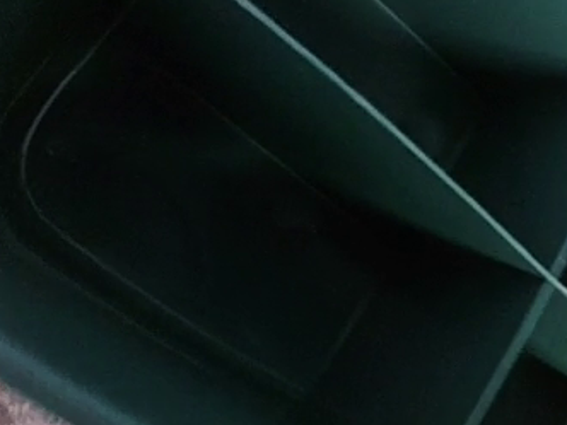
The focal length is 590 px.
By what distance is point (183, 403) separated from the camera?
96mm

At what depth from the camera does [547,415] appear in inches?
7.67

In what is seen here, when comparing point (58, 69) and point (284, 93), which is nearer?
point (284, 93)

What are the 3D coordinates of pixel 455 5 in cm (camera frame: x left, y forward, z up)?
(-4.5, 14.6, 5.6)

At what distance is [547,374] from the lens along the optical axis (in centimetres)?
19.4

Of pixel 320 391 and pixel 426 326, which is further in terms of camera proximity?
pixel 320 391

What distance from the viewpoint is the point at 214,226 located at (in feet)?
0.51

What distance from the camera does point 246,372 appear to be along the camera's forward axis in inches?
6.23

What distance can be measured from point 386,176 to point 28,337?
0.255ft

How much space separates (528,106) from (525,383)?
0.10 m

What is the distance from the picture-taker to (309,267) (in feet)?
0.54

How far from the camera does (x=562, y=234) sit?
11.6cm

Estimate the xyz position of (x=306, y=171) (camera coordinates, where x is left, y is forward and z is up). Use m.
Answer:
(-0.006, 0.153, 0.011)

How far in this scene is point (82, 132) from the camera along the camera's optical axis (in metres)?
0.14

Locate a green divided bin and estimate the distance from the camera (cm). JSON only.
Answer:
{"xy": [251, 215], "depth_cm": 15.8}

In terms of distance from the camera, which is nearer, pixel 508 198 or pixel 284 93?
pixel 284 93

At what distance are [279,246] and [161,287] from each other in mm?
34

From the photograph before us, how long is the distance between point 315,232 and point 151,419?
95mm
